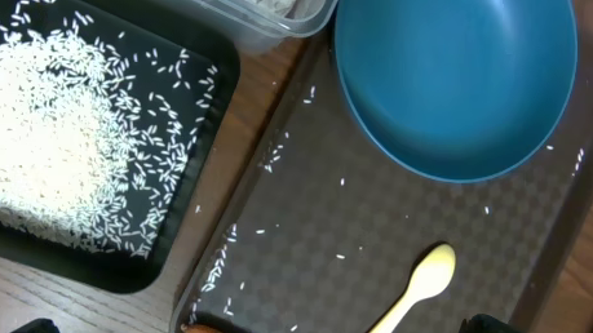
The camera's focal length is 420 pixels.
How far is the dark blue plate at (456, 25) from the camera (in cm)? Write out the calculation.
Physical size: about 18.4 cm
Edges: (339, 70), (575, 70)
Size in pixels = 575 - 339 = 236 px
Distance = focal length * physical size / size in pixels = 420 * 18.4 / 236 = 32.7 cm
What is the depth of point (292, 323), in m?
0.342
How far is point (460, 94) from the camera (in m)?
0.358
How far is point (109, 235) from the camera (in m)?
0.309
